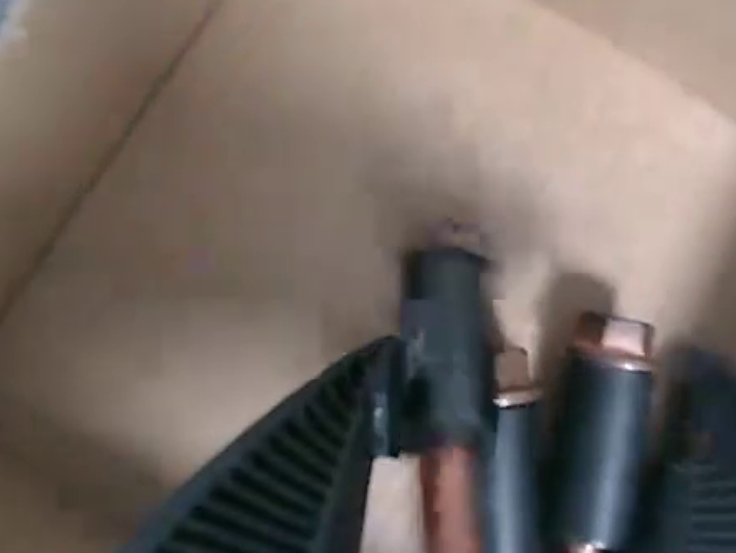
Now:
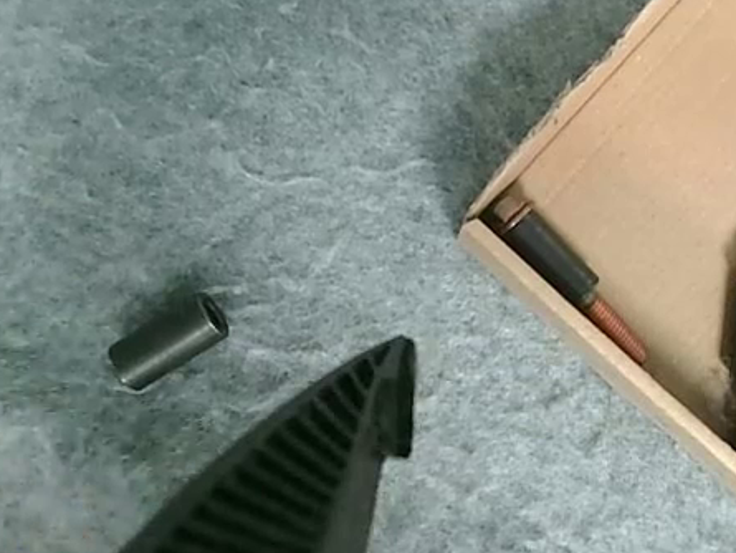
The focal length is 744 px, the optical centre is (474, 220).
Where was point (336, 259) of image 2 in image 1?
out of view
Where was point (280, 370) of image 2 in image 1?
out of view
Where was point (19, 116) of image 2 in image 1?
out of view
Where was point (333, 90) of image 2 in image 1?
out of view
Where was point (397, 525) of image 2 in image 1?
out of view
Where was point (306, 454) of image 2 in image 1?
on the gripper
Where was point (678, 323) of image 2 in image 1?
hidden
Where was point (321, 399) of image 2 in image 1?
on the gripper
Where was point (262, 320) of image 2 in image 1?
out of view
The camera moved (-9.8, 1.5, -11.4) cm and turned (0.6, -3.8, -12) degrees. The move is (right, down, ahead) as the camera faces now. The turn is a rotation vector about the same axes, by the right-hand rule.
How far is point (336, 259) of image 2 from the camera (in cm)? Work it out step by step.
In image 1: out of view, so can't triangulate
Depth ≈ 26.1 cm
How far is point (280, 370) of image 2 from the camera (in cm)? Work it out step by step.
In image 1: out of view, so can't triangulate
Depth ≈ 25.5 cm
